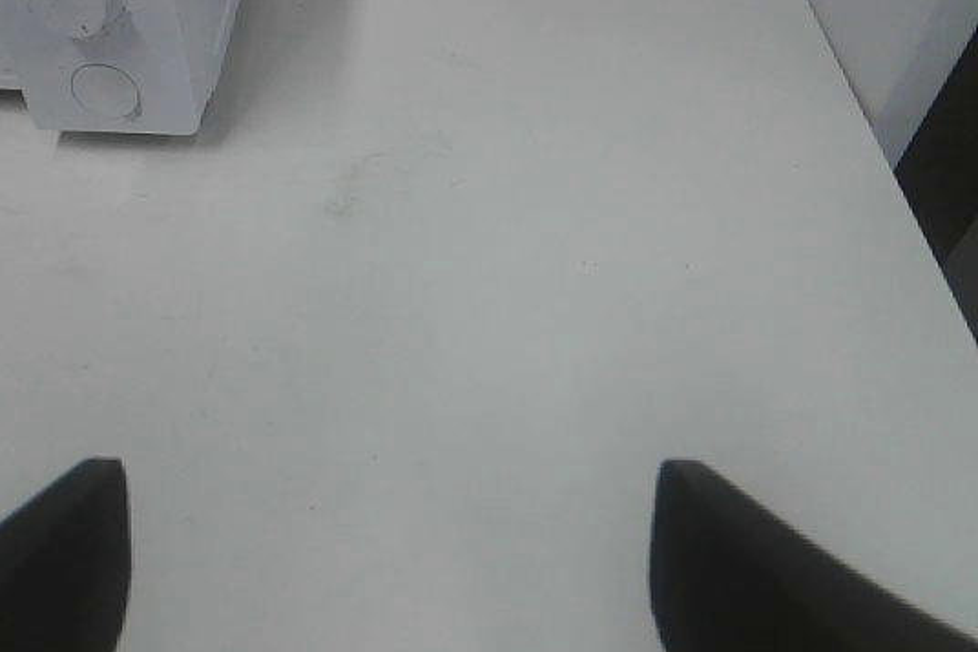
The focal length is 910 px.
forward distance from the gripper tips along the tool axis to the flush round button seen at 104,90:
0.403 m
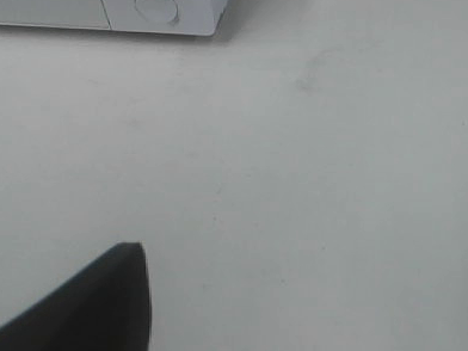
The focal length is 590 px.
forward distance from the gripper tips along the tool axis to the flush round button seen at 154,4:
0.409 m
